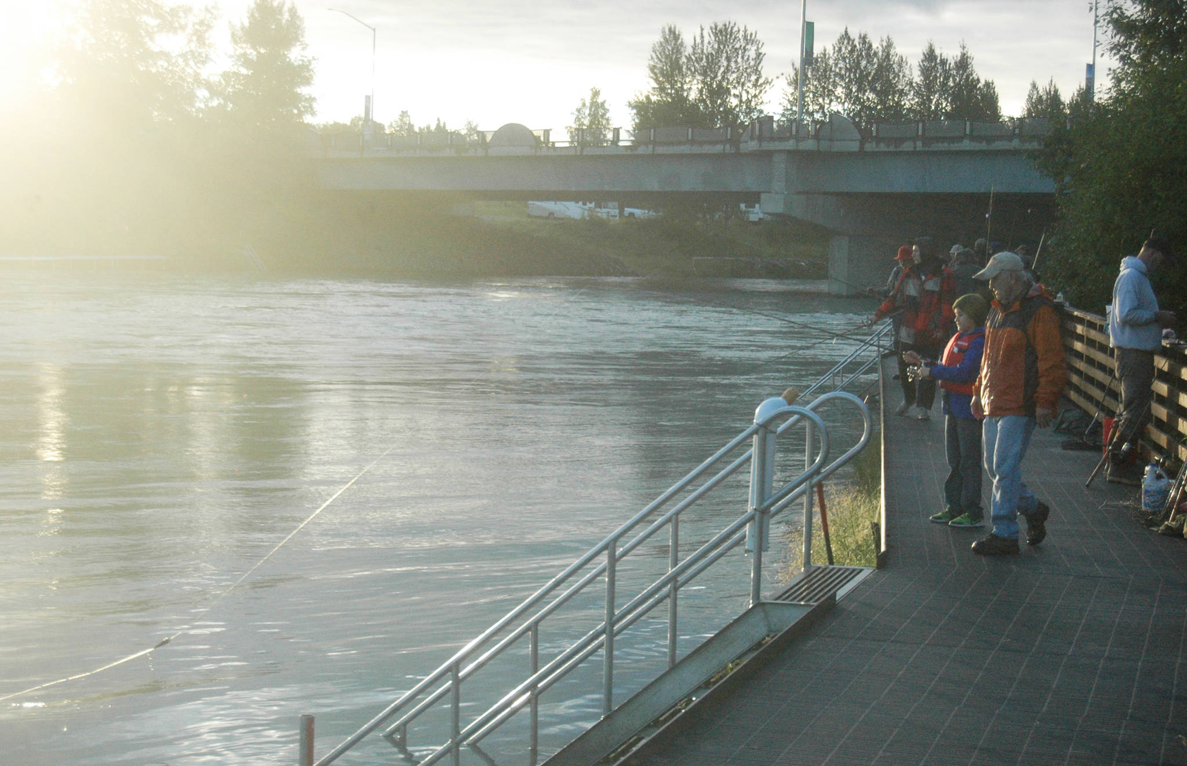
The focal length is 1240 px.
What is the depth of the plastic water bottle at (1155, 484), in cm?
873.4
